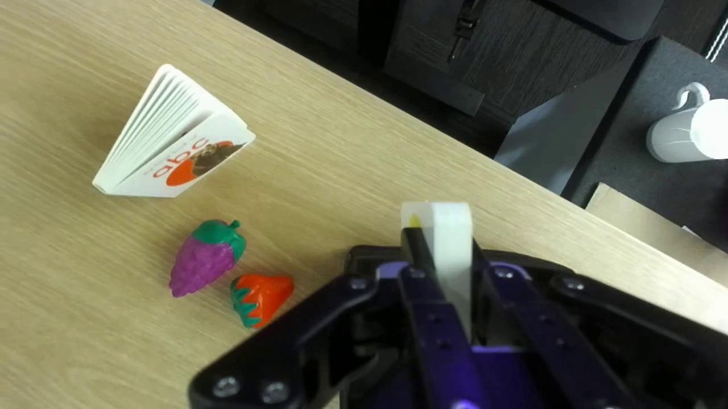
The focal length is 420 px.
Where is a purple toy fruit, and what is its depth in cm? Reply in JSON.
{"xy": [204, 259], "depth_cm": 32.1}
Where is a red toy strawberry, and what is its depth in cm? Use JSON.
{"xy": [261, 299], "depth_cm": 32.7}
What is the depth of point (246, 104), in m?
0.366
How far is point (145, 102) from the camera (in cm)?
26.6
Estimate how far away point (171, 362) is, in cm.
36.5
